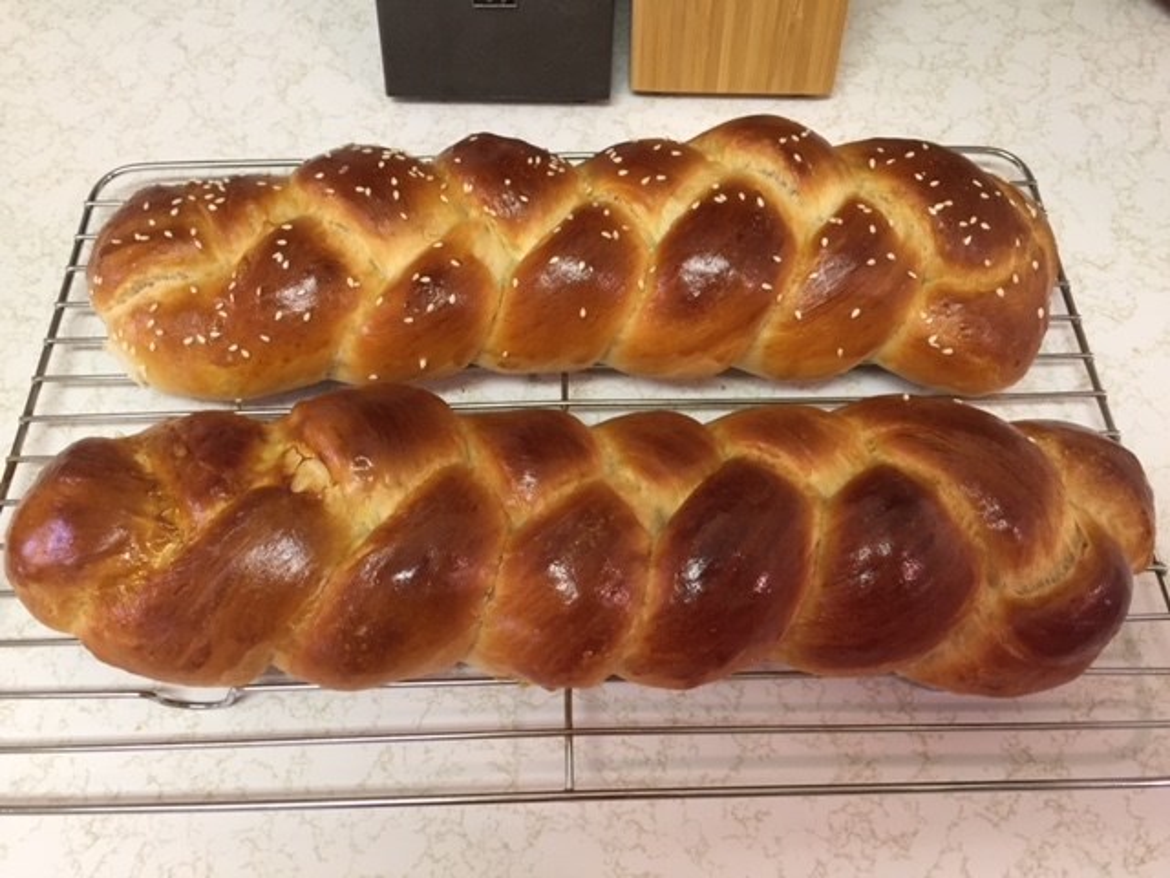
- real length of the braided challah loaf seen at column 585, row 262: 36 cm
- depth reading for the braided challah loaf seen at column 585, row 262: 63 cm
